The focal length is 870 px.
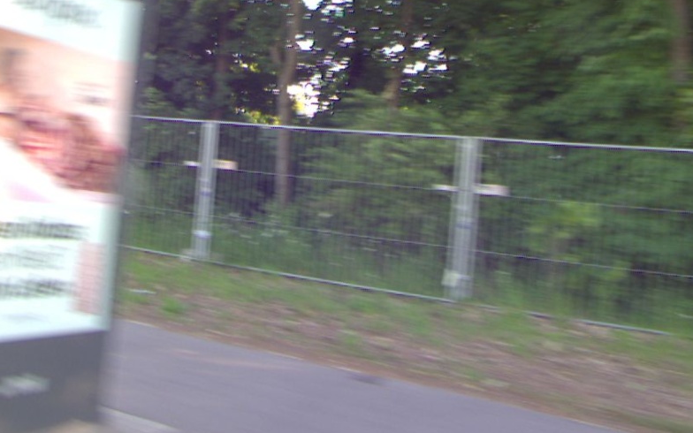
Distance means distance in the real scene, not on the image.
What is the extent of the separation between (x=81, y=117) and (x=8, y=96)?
0.49 metres

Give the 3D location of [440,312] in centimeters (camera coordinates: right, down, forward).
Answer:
(98, 99, 962)

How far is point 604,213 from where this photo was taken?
10528 mm

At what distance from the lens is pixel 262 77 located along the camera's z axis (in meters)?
19.0

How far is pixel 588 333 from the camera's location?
9.21m

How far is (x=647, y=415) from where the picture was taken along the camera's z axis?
6.34 meters

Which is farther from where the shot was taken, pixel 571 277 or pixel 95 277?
pixel 571 277

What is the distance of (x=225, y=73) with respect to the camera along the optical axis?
17239mm

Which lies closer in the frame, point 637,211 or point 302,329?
point 302,329

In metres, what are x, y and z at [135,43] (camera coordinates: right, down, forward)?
(-1.14, -0.90, 4.61)

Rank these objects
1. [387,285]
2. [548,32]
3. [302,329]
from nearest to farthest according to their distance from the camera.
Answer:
[302,329] → [387,285] → [548,32]

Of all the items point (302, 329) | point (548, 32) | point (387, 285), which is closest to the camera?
point (302, 329)

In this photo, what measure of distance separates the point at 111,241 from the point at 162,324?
3.28 m

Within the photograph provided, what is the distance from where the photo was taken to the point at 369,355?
23.9ft

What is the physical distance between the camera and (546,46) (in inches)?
500

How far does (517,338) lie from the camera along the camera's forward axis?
8.16 meters

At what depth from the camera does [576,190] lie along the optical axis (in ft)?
38.3

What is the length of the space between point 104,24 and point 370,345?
162 inches

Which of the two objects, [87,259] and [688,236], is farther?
[688,236]

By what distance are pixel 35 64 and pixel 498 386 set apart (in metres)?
4.30

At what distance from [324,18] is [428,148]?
20.5ft

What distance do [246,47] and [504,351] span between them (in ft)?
40.1

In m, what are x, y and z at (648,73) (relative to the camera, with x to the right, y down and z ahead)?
(3.48, -1.61, 10.75)
